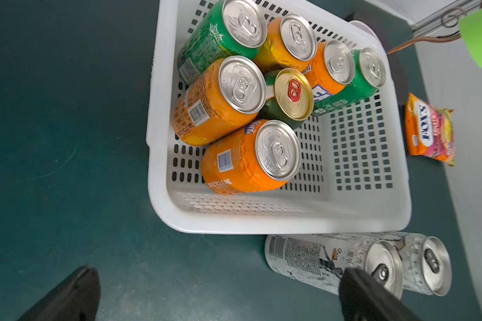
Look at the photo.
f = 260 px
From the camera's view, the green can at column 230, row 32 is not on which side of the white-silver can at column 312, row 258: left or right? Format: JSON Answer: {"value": "right"}
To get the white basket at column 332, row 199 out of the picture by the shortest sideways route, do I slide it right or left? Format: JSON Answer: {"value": "right"}
